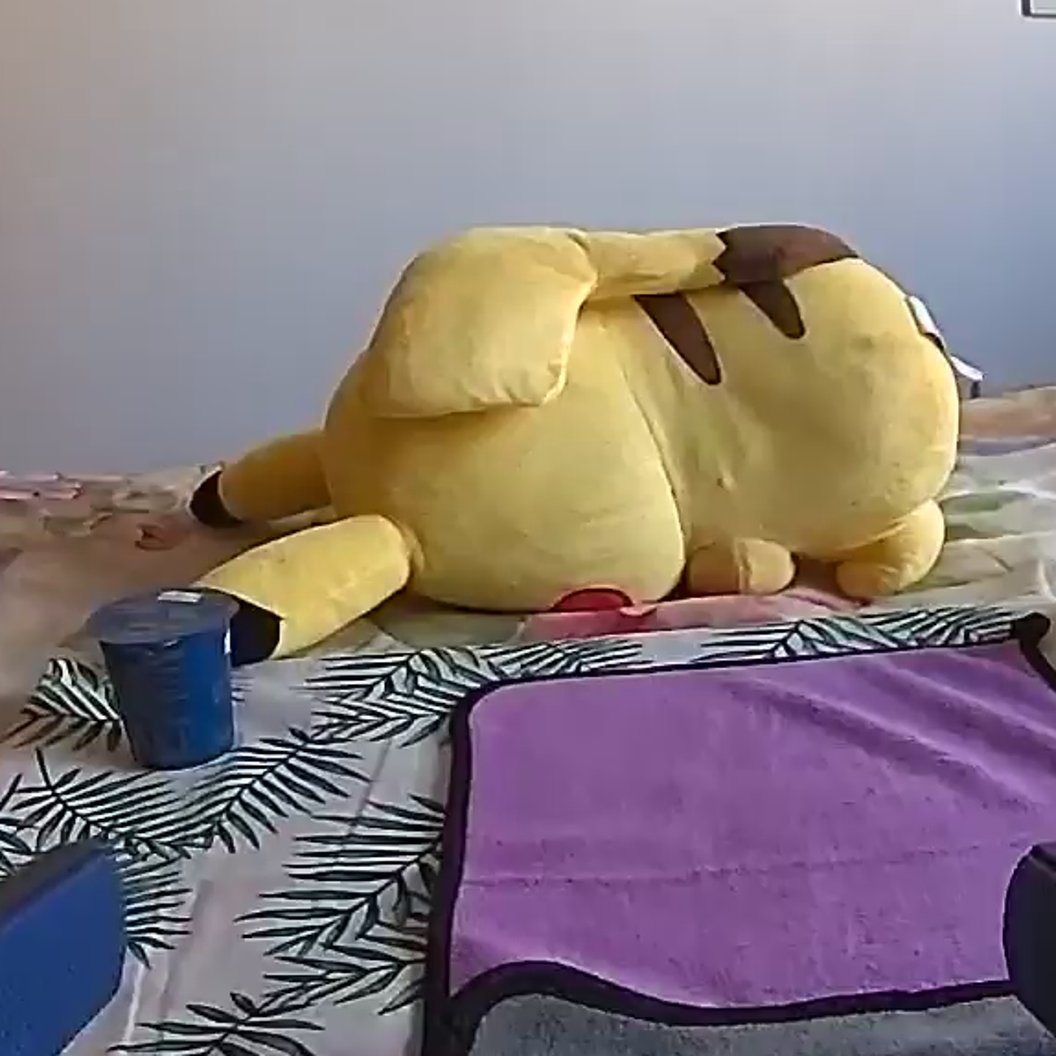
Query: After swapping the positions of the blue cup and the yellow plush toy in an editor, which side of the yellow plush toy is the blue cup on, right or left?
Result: right
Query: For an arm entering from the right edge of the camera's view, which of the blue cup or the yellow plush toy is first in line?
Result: the yellow plush toy
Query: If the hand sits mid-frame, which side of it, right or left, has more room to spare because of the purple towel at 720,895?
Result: left
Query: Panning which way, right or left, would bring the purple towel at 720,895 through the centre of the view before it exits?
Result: right
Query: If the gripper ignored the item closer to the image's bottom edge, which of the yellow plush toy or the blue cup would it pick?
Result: the yellow plush toy
